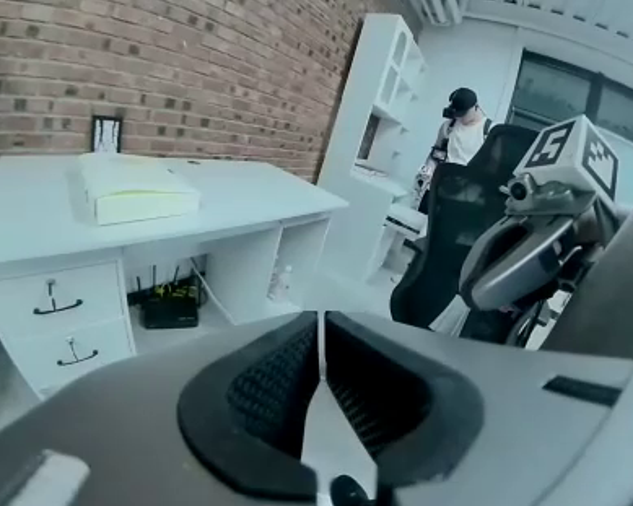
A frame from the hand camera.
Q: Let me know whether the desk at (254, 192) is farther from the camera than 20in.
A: Yes
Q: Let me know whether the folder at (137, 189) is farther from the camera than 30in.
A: No
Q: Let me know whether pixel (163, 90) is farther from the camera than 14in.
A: Yes
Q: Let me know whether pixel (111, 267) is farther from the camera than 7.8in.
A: Yes
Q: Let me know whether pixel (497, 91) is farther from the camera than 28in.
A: Yes
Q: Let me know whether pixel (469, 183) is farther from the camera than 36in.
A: No
